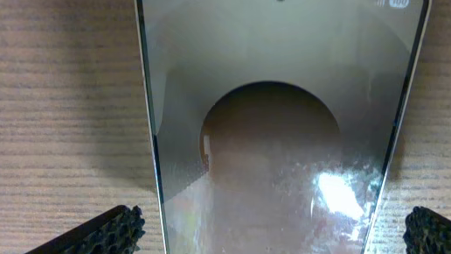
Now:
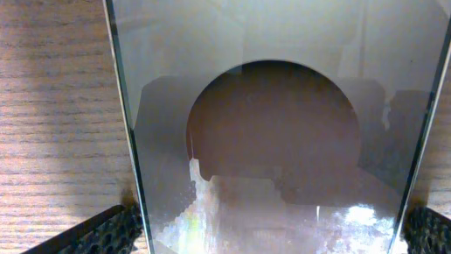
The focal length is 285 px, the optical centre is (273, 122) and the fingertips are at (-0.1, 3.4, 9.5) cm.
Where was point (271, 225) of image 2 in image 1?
[267, 215]
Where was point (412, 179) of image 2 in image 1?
[383, 178]
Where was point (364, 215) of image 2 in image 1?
[344, 207]
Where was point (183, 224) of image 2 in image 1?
[193, 213]
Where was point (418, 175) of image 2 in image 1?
[388, 175]
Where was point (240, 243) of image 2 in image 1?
[241, 230]
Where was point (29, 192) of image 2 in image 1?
[61, 183]
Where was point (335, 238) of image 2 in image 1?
[320, 226]
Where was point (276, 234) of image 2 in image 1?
[271, 223]
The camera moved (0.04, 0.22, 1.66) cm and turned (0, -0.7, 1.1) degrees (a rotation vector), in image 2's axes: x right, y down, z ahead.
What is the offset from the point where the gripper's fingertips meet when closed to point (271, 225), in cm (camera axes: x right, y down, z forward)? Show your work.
In image 1: (267, 215)
Lens distortion: small
Corrected for the turn = (267, 215) rotated by (0, 0.7, -1.1) degrees = (272, 215)
Disparity in y = 215 − 225 = -10 px
Pixels from centre = 215 − 122 = 93 px
Depth = (focal length × move down − pixels from centre × move ahead) / disparity = (285 × 0.22 − 93 × 1.66) / (-10) = (62.7 − 154.38) / (-10) = -91.68 / (-10) = 9.2 cm
Right of the camera = (x − centre x) × depth / focal length = (271 − 273) × 9.2 / 285 = -0.1 cm
Down from the camera = (y − centre y) × depth / focal length = (225 − 122) × 9.2 / 285 = 3.3 cm
Offset = (right, down, depth) − fingertips = (-0.1, 3.3, 9.2) − (-0.1, 3.4, 9.5) = (0.0, -0.1, -0.3) cm
Would closing now pinch that exact spot? yes
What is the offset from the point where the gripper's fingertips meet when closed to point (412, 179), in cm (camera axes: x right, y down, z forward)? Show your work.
In image 1: (383, 178)
Lens distortion: small
Corrected for the turn = (383, 178) rotated by (0, 0.7, -1.1) degrees = (388, 176)
Disparity in x = 388 − 412 = -24 px
Pixels from centre = 388 − 273 = 115 px
Depth = (focal length × move right − pixels from centre × move ahead) / disparity = (285 × 0.04 − 115 × 1.66) / (-24) = (11.4 − 190.9) / (-24) = -179.5 / (-24) = 7.5 cm
Right of the camera = (x − centre x) × depth / focal length = (412 − 273) × 7.5 / 285 = 3.7 cm
Down from the camera = (y − centre y) × depth / focal length = (179 − 122) × 7.5 / 285 = 1.5 cm
Offset = (right, down, depth) − fingertips = (3.7, 1.5, 7.5) − (-0.1, 3.4, 9.5) = (3.8, -1.9, -2.0) cm
Would closing now pinch that exact spot? no
